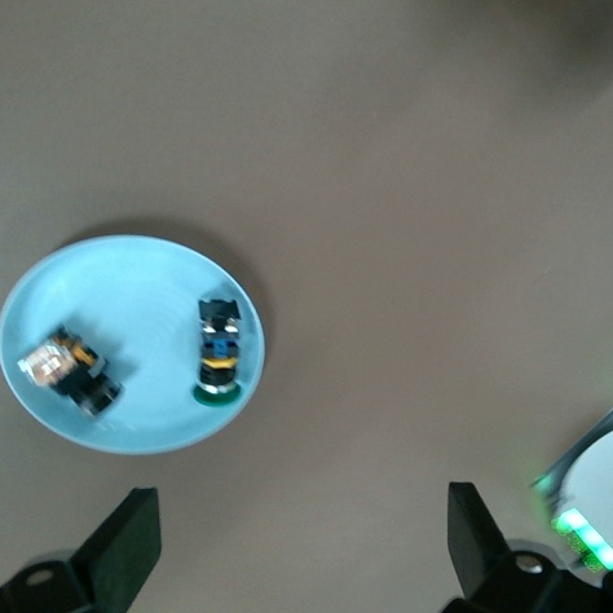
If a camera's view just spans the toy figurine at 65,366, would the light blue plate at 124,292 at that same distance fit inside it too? no
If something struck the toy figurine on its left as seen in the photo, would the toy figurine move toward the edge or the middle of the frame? the middle
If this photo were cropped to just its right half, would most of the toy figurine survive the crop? no
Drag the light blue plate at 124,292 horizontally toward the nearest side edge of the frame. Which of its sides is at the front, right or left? left
